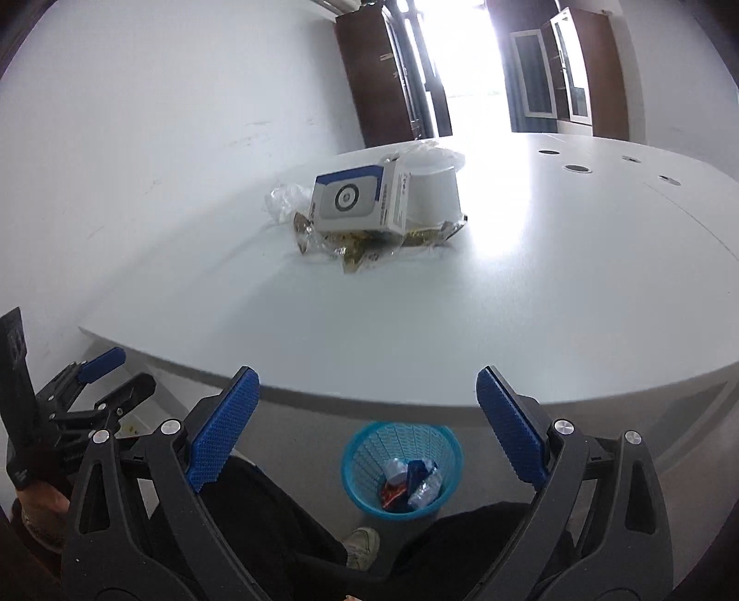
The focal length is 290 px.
Depth reading at pixel <261, 421>? Answer in a sentence.
From where the picture was taken, pixel <261, 421> is about 40in away.
Depth reading at pixel <326, 360>? Answer in a sentence.
From where the picture was taken, pixel <326, 360> is about 7in away.
Depth reading at pixel <374, 86>? Answer in a sentence.
From where the picture was taken, pixel <374, 86> is about 81in away.
Depth reading at pixel <401, 99>? Answer in a sentence.
From where the picture was taken, pixel <401, 99> is about 82in away.
Depth reading at pixel <210, 289>? Answer in a sentence.
From where the picture was taken, pixel <210, 289> is about 13in away.
